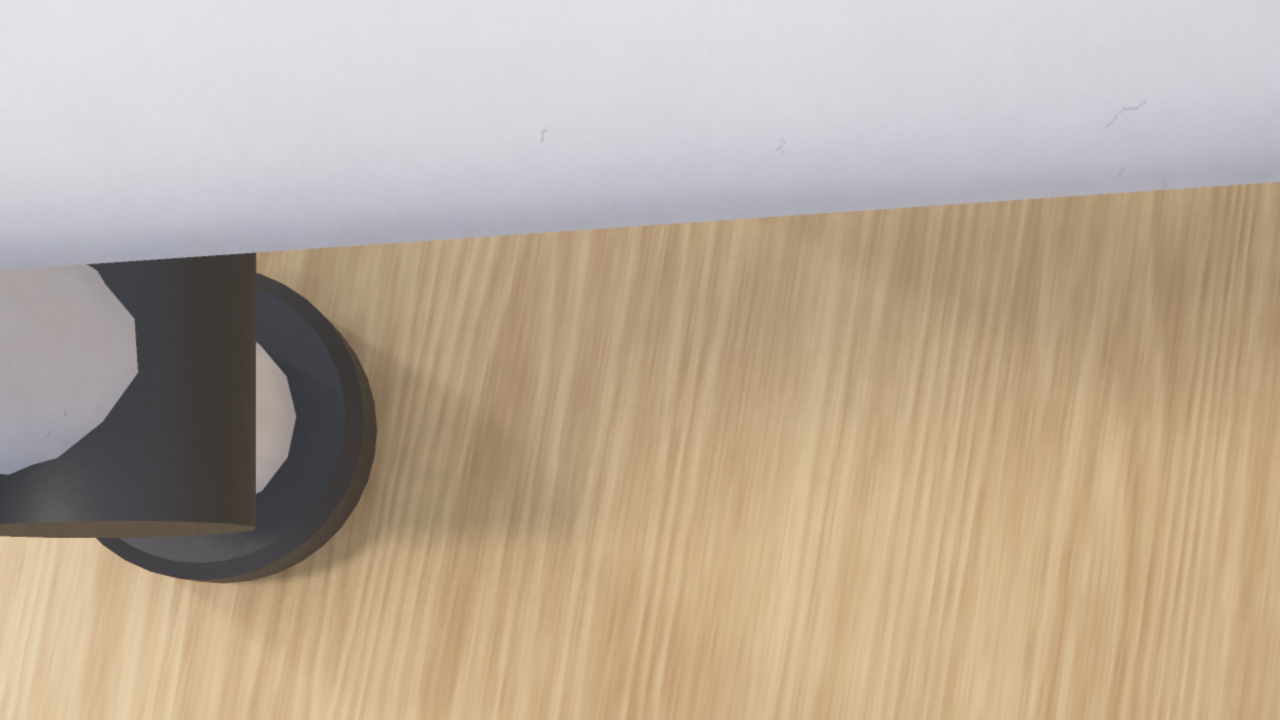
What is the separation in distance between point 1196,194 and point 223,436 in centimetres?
27.8

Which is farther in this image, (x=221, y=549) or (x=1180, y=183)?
(x=221, y=549)

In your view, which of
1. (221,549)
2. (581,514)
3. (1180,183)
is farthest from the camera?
(581,514)

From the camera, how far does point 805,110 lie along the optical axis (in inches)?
10.33

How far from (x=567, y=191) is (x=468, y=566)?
0.308 m

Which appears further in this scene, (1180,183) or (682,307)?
(682,307)

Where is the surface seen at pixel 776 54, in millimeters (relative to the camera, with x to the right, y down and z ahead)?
(16, -36, 260)

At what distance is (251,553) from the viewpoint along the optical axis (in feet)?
1.727

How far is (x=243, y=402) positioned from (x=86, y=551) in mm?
152

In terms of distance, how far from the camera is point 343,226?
0.262 m

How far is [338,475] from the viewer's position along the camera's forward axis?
1.738 ft

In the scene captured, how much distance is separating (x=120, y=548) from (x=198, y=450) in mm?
124

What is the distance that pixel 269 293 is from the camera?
1.754 ft

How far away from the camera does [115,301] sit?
1.341ft

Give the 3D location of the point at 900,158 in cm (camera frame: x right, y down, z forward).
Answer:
(3.2, -2.5, 27.0)

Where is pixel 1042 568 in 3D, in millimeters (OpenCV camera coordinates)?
(103, 53, 561)

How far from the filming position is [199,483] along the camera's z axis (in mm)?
415

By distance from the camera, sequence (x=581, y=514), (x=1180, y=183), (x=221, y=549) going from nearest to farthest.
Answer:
1. (x=1180, y=183)
2. (x=221, y=549)
3. (x=581, y=514)

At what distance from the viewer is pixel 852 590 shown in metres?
0.560

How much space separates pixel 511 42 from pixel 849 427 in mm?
325

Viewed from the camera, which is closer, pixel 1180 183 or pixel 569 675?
pixel 1180 183

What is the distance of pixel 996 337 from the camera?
0.568 meters

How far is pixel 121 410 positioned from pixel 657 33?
0.187 meters
